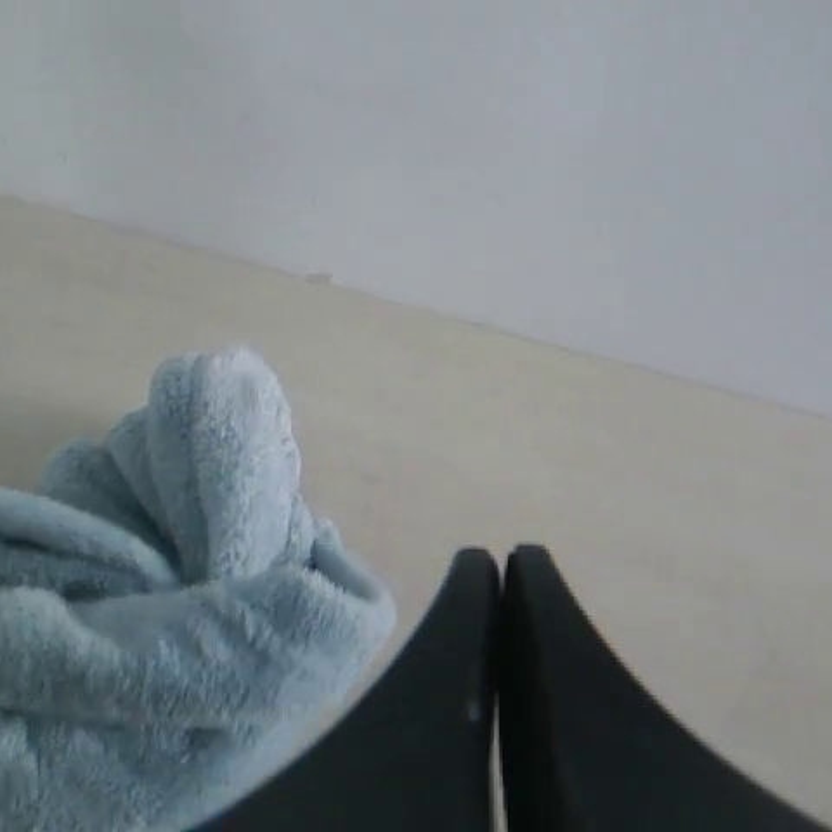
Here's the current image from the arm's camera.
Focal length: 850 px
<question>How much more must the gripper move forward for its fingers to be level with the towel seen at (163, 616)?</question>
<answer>0.096 m</answer>
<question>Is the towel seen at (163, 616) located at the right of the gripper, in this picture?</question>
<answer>no</answer>
